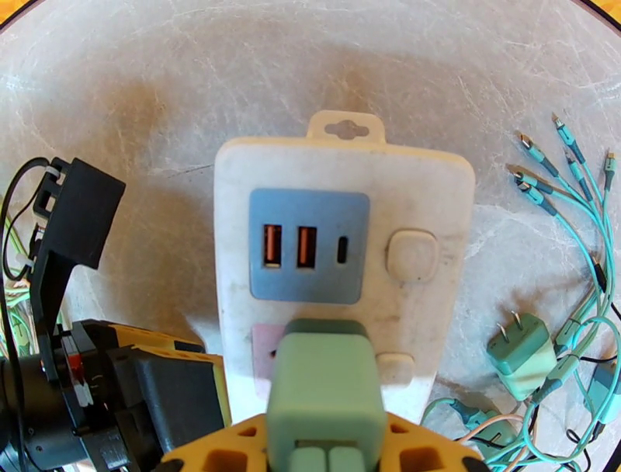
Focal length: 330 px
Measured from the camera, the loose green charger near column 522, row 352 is 0.165 metres away.
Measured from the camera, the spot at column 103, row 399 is 0.105 metres away.
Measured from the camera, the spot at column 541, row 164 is 0.177 metres away.
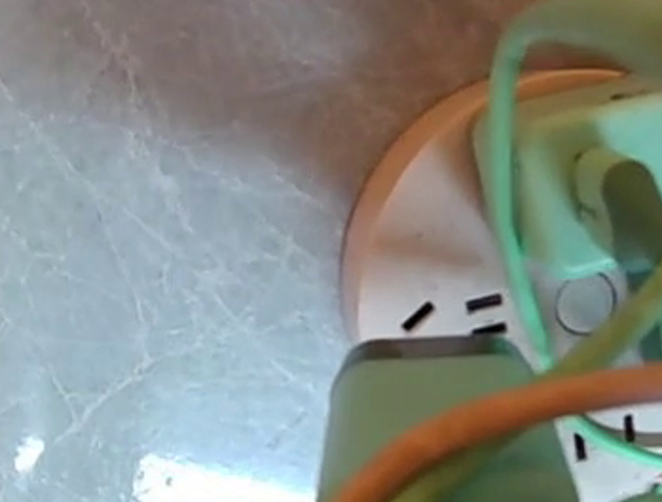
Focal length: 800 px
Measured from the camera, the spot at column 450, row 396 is 0.080 metres away.
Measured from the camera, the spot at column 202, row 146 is 0.181 metres away.
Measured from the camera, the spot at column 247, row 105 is 0.180 metres away.
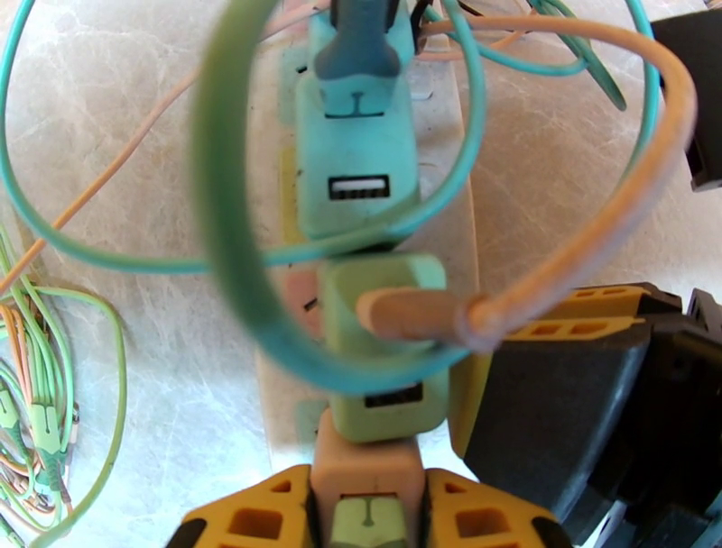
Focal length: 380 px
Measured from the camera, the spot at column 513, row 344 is 0.082 metres away.
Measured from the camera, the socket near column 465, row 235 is 0.125 metres away.
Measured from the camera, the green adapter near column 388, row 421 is 0.079 metres away.
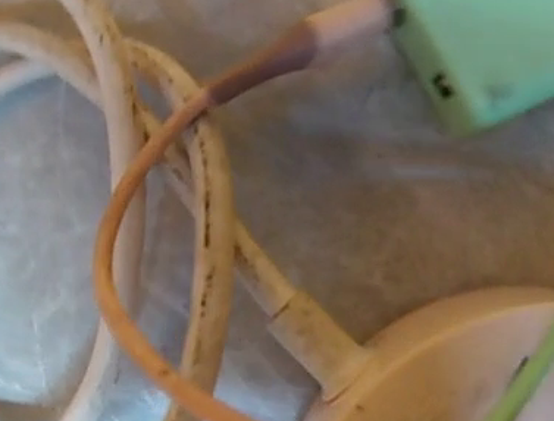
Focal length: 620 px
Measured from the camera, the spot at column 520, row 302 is 0.100 metres away.
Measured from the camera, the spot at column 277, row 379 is 0.134 metres away.
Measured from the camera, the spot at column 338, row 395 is 0.108 metres away.
